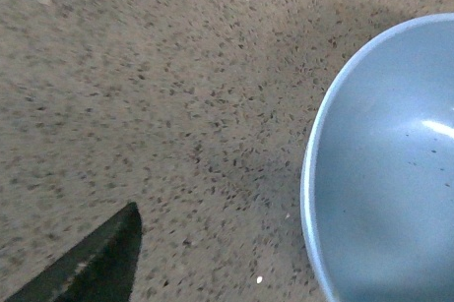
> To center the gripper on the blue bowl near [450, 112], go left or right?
right
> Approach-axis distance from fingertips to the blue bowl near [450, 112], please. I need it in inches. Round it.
approx. 3 inches
